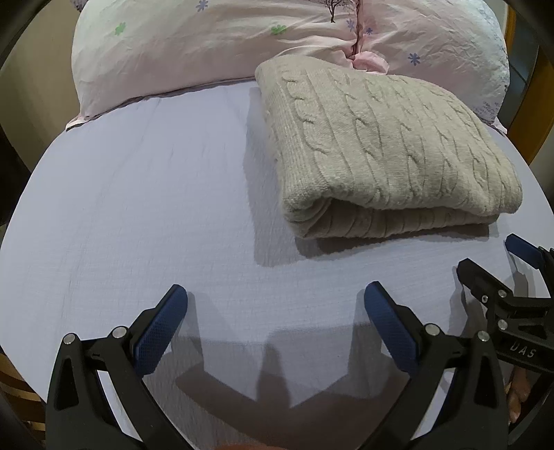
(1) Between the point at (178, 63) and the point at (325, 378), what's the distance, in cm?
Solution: The 3D distance between the point at (178, 63) and the point at (325, 378) comes to 40.3 cm.
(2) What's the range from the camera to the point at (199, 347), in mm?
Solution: Seen from the camera, the point at (199, 347) lies at a depth of 100 mm.
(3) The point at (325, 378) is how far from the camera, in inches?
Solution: Seen from the camera, the point at (325, 378) lies at a depth of 3.6 in.
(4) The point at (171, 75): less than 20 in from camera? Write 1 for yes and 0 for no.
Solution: 1
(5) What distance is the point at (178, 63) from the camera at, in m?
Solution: The estimated depth of the point at (178, 63) from the camera is 0.235 m.
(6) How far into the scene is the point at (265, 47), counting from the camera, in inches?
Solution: Measured from the camera, the point at (265, 47) is 9.0 in away.
